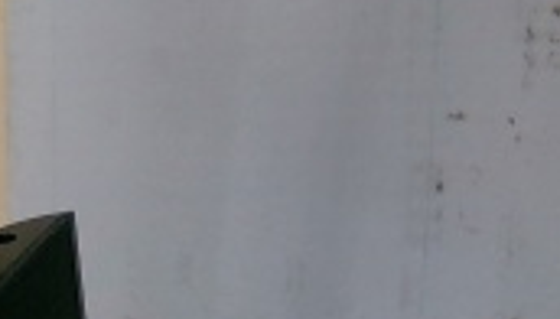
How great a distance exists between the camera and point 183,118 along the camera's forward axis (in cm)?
33.4

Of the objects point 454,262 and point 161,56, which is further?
point 161,56

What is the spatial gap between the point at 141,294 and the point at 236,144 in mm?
87

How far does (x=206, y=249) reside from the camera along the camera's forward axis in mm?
334

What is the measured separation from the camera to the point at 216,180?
332mm

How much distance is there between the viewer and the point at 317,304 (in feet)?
1.06

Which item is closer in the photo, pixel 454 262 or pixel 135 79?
pixel 454 262

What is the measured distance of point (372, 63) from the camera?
0.32 m

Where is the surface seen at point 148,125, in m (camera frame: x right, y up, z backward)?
(-0.062, 0.015, -0.338)

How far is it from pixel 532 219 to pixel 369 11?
0.12 meters

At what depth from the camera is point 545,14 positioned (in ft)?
0.99

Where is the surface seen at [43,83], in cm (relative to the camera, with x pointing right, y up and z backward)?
(-11.3, 3.6, -34.8)

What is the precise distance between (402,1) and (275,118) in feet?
0.25

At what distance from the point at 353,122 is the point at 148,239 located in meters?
0.11

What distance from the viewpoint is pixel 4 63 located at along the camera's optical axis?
0.35m

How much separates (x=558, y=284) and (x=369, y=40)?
0.445ft

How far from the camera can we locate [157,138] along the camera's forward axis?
337mm

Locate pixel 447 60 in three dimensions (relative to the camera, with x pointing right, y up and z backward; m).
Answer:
(0.073, 0.042, -0.311)

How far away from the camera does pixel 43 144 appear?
1.144ft

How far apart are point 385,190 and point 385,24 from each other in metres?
0.07
